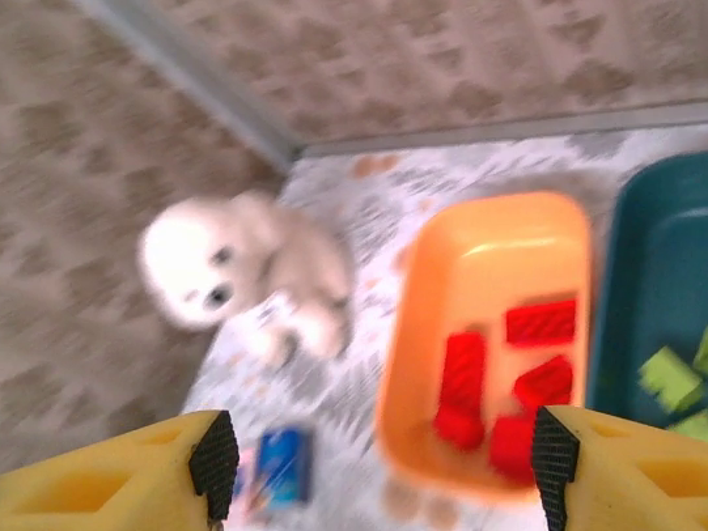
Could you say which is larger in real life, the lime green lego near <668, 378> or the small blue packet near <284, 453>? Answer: small blue packet
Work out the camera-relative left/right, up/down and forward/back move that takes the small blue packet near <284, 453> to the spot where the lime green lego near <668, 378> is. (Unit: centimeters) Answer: 28.9 right; 11.8 up; 16.1 back
